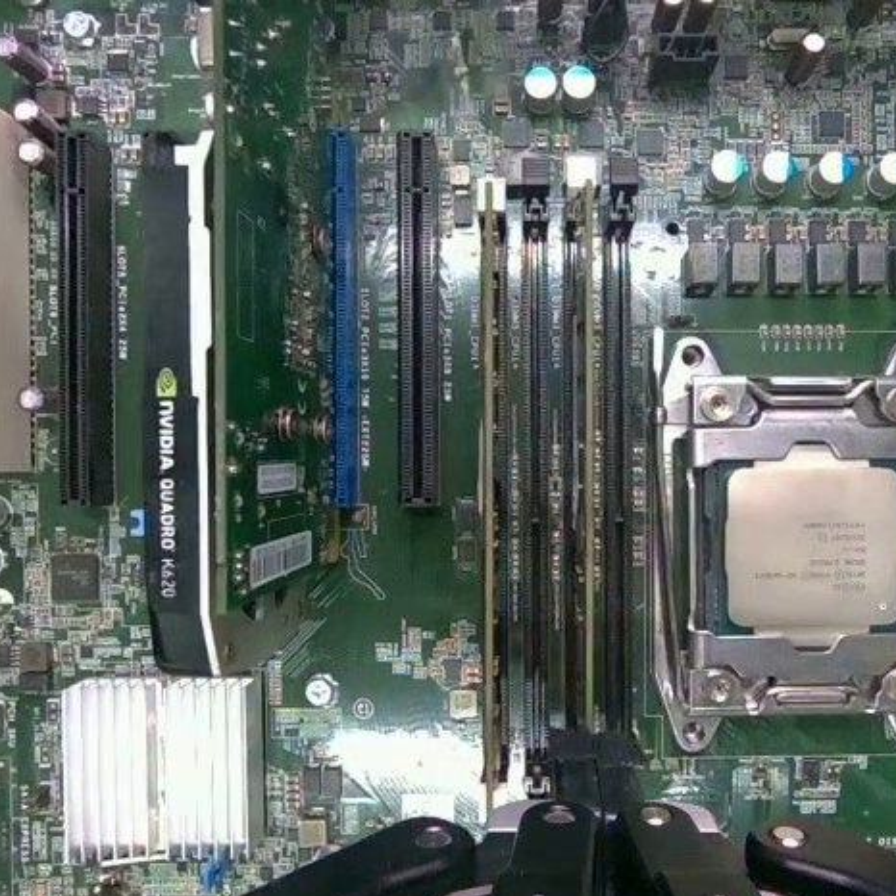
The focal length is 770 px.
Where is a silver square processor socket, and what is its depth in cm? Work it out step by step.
Pixel: (812, 518)
Endpoints: (815, 447), (815, 645)
Span in the image = 645 − 447 = 198 px
Actual span ≈ 4.8 cm
Depth = focal length × actual span / span in the image = 770 × 4.8 / 198 = 18.7 cm
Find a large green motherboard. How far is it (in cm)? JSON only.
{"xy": [466, 414], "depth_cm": 19.0}
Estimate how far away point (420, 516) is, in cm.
19.0
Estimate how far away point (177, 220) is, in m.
0.120
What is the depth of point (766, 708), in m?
0.187
